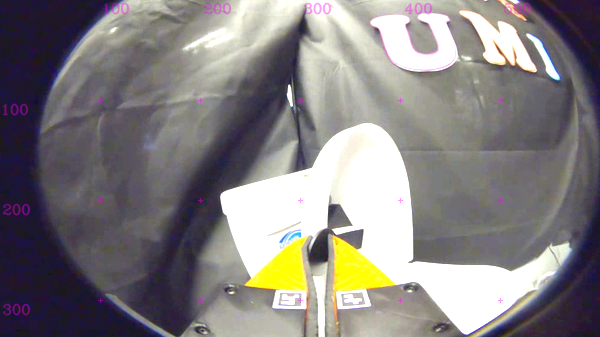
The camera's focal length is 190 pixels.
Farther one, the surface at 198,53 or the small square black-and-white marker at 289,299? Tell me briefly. The surface at 198,53, I'd say.
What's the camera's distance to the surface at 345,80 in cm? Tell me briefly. Close to 59.8 cm.
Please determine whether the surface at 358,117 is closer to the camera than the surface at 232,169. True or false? false
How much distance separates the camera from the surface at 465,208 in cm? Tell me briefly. 46.6 cm from the camera.
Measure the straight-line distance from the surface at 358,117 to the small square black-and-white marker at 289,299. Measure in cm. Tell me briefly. ~63.3 cm
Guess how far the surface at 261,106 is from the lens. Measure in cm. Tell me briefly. Depth: 54.1 cm.
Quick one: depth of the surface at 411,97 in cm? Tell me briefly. I'd estimate 50.7 cm.
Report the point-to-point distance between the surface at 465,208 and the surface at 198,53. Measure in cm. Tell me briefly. approx 97.4 cm
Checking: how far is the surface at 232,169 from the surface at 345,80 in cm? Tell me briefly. About 50.3 cm apart.
